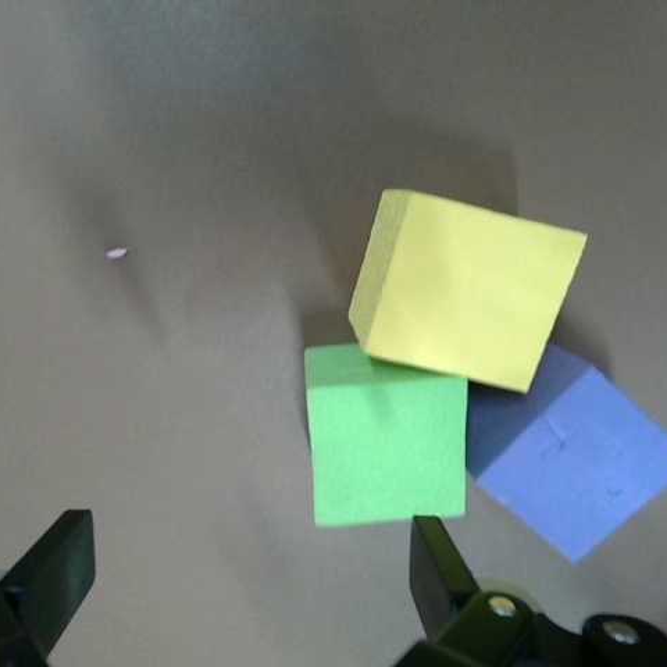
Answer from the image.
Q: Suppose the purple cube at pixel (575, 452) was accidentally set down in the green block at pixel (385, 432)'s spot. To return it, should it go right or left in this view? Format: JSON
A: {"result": "right"}
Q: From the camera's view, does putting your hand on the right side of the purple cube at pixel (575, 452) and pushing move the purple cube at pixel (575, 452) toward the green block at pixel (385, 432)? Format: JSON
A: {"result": "yes"}
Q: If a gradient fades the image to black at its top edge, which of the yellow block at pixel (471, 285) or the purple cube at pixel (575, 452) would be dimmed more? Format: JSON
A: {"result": "the yellow block"}
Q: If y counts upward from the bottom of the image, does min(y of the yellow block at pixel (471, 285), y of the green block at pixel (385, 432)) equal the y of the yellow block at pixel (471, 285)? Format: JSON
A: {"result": "no"}
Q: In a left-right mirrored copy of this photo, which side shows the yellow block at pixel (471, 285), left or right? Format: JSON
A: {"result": "left"}
